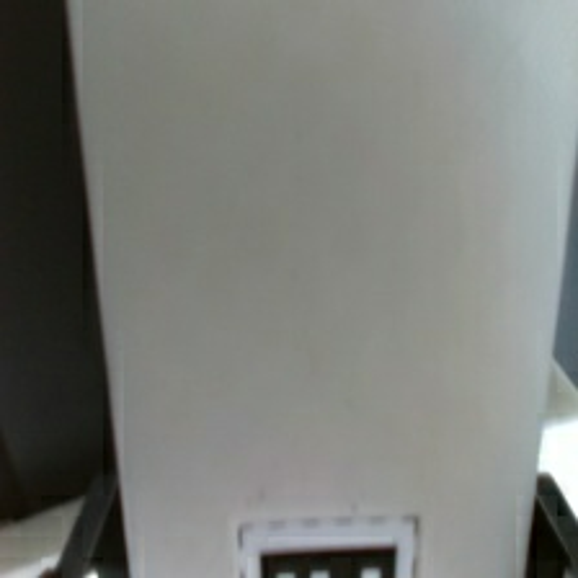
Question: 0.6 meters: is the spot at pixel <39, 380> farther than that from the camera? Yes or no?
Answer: no

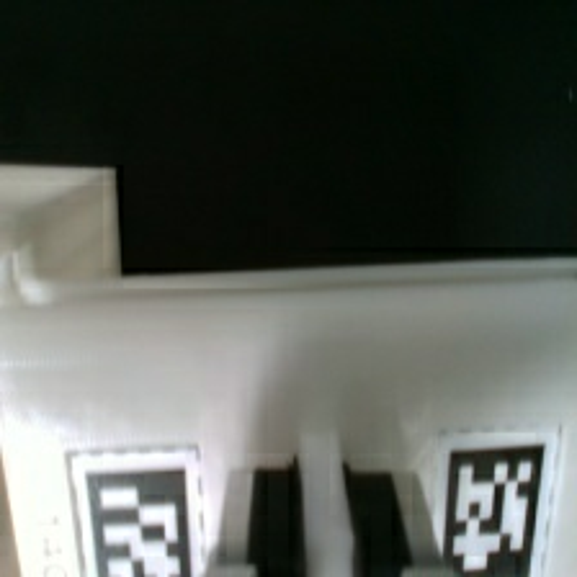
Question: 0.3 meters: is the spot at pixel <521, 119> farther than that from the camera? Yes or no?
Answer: no

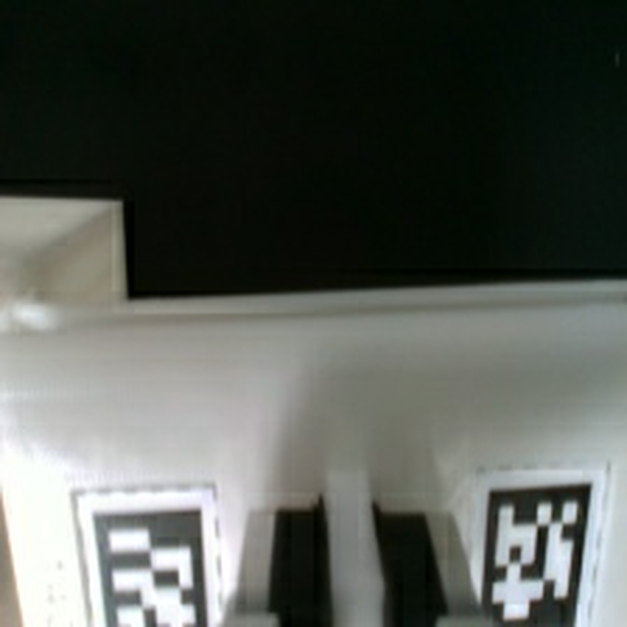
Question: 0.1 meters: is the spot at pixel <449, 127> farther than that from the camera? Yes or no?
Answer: yes

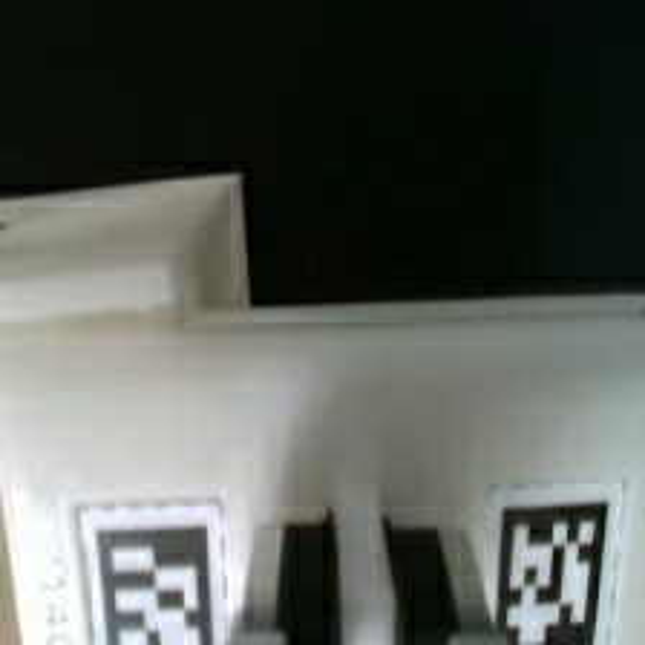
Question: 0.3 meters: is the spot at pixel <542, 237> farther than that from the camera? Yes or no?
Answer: no

